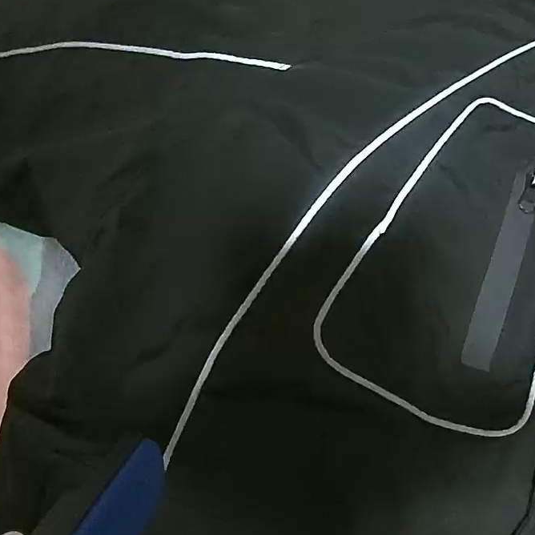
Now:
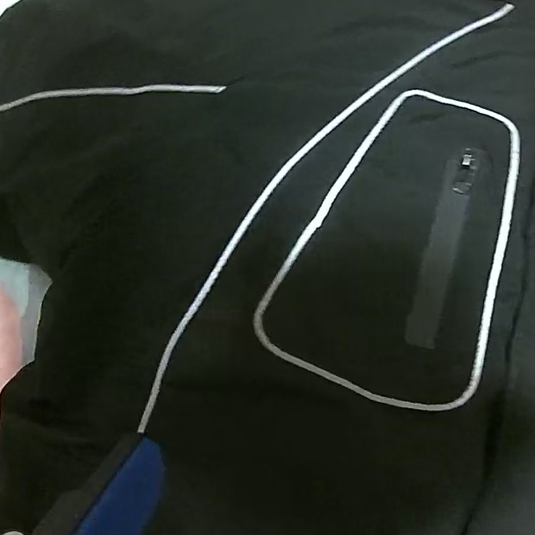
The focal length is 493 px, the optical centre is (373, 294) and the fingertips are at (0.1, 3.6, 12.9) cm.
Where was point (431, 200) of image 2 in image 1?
[497, 216]
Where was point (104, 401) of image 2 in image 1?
[132, 406]
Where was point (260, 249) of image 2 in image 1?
[318, 251]
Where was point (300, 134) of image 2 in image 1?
[368, 129]
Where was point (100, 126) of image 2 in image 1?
[145, 90]
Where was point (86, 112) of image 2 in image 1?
[128, 72]
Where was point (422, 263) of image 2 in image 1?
[484, 283]
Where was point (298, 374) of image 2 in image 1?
[353, 391]
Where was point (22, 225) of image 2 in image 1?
[47, 196]
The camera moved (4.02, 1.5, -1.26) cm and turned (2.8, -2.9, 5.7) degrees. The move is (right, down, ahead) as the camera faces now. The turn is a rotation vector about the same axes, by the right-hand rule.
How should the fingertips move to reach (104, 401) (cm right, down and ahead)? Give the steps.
In image 1: (132, 406)
Lens distortion: too large to triangulate
Depth ~ 20.6 cm
Right of the camera ~ -12.9 cm
Down from the camera ~ 5.1 cm
Offset = (right, down, depth) - fingertips = (-12.9, 5.1, 20.6) - (0.1, 3.6, 12.9) = (-13.0, 1.5, 7.7) cm
Between the fingers? no
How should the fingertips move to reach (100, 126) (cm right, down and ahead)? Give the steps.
In image 1: (145, 90)
Lens distortion: too large to triangulate
Depth ~ 23.2 cm
Right of the camera ~ -15.2 cm
Down from the camera ~ -9.4 cm
Offset = (right, down, depth) - fingertips = (-15.2, -9.4, 23.2) - (0.1, 3.6, 12.9) = (-15.3, -13.0, 10.3) cm
Between the fingers? no
